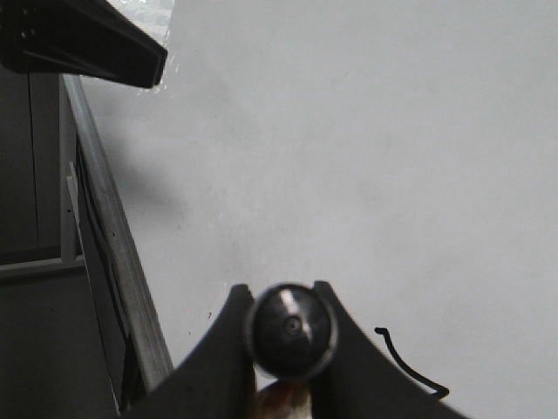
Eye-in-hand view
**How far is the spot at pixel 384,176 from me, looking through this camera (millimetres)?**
~286 mm

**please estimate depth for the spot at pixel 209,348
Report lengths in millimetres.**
~80 mm

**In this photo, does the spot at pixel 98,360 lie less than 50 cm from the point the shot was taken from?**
no

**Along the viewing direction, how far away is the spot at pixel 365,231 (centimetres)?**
~27.2 cm

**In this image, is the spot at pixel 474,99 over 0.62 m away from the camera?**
no

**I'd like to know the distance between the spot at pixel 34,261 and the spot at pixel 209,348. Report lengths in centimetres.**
~131.4 cm

